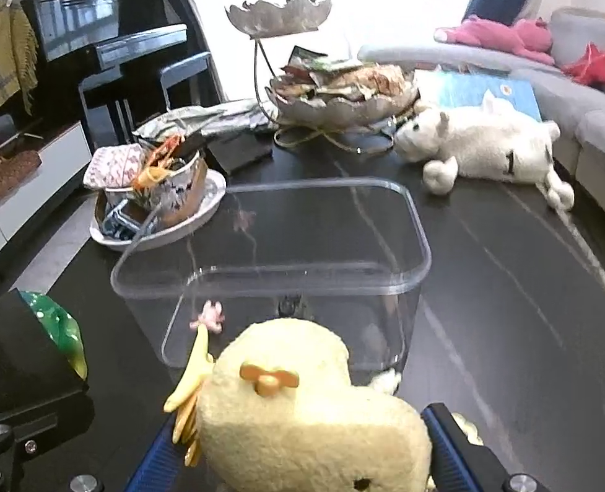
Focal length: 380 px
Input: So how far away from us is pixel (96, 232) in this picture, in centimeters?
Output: About 49.0 centimeters.
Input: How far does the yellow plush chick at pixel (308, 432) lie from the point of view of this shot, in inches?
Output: I'd say 3.3 inches.
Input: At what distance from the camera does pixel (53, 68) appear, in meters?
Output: I'd estimate 1.387 meters.
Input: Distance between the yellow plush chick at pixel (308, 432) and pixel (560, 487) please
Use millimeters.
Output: Around 240 millimeters, point to point.
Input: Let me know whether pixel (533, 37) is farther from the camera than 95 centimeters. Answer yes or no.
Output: yes
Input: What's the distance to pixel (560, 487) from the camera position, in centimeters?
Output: Depth: 18.2 centimeters.
